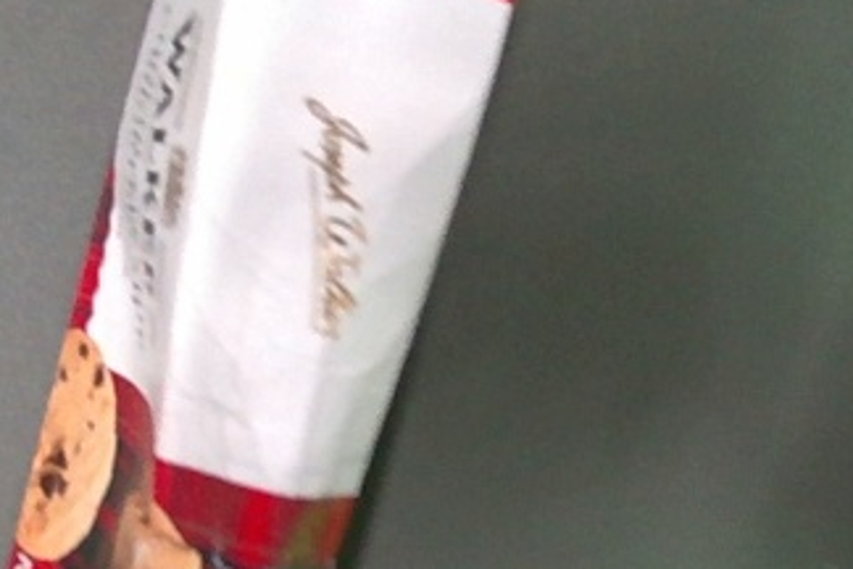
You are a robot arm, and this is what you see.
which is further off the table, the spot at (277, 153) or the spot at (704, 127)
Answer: the spot at (277, 153)
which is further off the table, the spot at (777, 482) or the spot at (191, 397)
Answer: the spot at (191, 397)
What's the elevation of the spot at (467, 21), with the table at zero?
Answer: about 3.4 inches
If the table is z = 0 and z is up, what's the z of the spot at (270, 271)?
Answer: about 3.5 inches
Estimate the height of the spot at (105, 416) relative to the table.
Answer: about 1.0 inches
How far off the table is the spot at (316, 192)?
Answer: about 3.5 inches
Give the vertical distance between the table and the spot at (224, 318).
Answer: about 3.5 inches
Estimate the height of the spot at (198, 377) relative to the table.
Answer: about 3.4 inches
